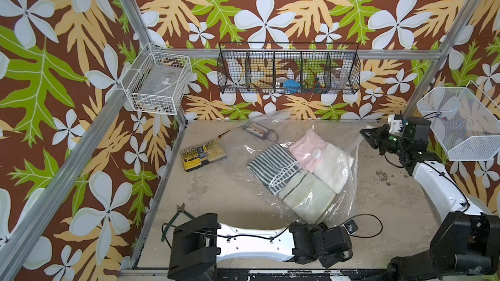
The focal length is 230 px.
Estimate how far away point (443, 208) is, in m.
0.494
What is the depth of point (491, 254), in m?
0.434
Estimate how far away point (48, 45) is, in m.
0.527
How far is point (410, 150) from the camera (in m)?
0.665
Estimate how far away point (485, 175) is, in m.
0.754
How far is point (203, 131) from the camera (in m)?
1.201
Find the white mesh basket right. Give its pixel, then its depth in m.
(468, 126), 0.828 m
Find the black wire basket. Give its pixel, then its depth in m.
(251, 68), 0.994 m
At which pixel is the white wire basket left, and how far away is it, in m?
(154, 80), 0.890 m
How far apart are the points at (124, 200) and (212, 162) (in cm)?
35.3
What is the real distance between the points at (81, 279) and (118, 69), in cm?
63.5
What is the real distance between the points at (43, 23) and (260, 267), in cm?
89.1
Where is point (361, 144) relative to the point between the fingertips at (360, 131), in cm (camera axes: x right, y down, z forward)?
-0.1, 4.8, -1.9
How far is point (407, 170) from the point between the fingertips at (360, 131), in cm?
24.0
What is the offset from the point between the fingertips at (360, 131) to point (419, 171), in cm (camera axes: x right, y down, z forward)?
6.8, 11.9, -24.6
